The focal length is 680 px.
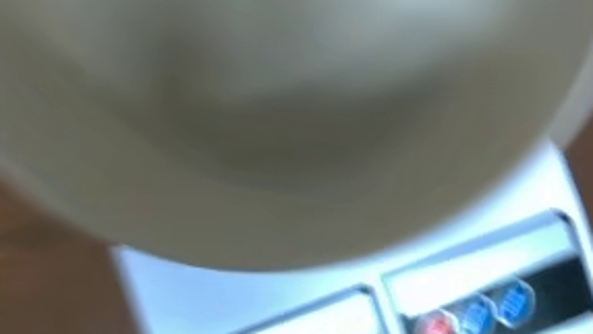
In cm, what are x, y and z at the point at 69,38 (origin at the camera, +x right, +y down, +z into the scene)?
(-6.4, -3.6, 20.3)

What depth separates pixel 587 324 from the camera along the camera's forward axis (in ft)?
0.73

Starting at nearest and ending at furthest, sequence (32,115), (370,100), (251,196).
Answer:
(32,115) < (251,196) < (370,100)

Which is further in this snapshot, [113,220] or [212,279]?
[212,279]

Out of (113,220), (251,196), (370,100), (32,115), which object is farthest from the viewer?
(370,100)

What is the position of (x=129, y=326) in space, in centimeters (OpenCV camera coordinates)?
(-5.8, 5.6, 23.8)

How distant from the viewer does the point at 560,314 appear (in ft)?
0.73

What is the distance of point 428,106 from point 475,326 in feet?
0.25

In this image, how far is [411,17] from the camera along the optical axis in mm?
218

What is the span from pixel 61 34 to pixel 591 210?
0.19 m

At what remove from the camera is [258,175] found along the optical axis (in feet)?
0.67

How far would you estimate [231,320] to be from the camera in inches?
8.57

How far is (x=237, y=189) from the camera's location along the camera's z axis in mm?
196

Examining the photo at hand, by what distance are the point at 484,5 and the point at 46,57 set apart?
0.13 m

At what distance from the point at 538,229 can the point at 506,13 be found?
2.96 inches

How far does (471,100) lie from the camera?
190 mm

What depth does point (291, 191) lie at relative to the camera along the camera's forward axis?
196 mm

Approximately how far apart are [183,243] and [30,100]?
5.7 centimetres

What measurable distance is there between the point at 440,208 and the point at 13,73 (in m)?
0.11

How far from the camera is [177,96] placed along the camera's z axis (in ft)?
0.70

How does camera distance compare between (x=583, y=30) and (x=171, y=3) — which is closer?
(x=583, y=30)

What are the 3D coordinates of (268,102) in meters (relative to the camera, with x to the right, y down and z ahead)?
(-0.008, -0.020, 0.219)
